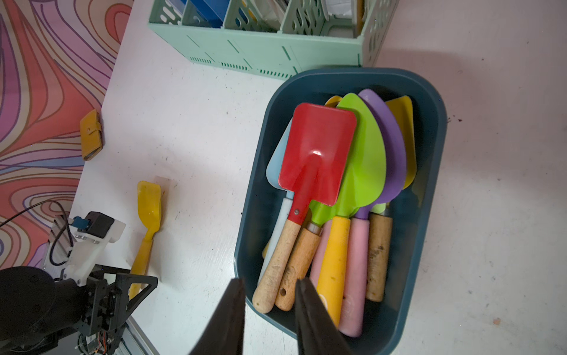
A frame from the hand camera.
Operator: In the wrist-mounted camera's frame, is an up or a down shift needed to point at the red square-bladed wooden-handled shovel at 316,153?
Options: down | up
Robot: up
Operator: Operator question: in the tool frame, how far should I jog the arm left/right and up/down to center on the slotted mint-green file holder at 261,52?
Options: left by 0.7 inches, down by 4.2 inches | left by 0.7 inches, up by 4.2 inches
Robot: left by 0.7 inches, up by 4.2 inches
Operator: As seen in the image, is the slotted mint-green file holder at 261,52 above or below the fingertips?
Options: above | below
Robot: above
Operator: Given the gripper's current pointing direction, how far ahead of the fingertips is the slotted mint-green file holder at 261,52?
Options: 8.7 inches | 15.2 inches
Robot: 8.7 inches
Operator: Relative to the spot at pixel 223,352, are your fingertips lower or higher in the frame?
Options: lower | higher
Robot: higher
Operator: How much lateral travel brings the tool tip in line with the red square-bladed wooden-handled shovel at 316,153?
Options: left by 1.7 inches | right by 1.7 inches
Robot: right by 1.7 inches
